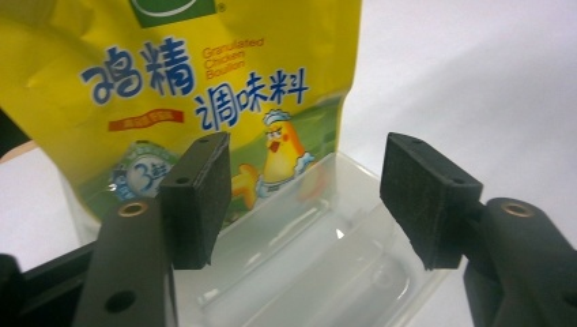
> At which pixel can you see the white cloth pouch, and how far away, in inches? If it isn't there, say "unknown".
unknown
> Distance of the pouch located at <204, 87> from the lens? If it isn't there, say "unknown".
4.8in
